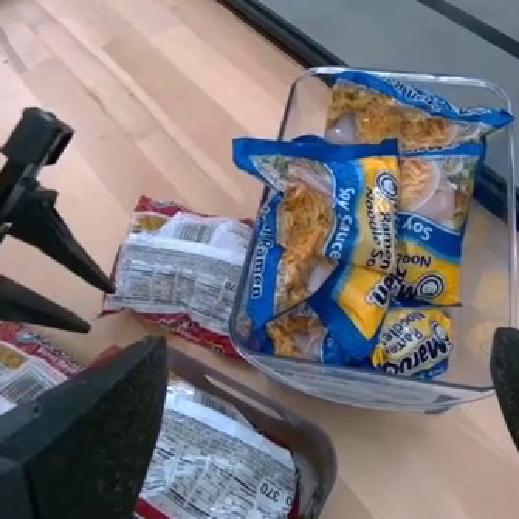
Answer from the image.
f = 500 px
1. Out of the red Maruchan packet at column 182, row 253 and the blue-and-yellow noodle packet at column 412, row 350, which is closer to the end effector?
the blue-and-yellow noodle packet
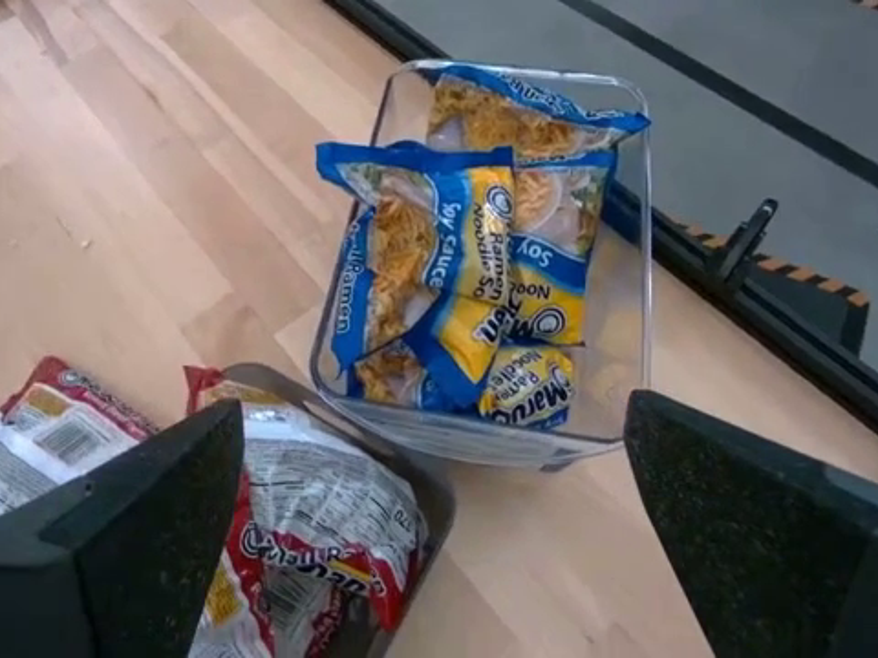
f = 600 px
2. Out of the red Maruchan packet at column 333, row 530 and the blue-and-yellow noodle packet at column 529, row 393, which is closer to the end effector?
the red Maruchan packet
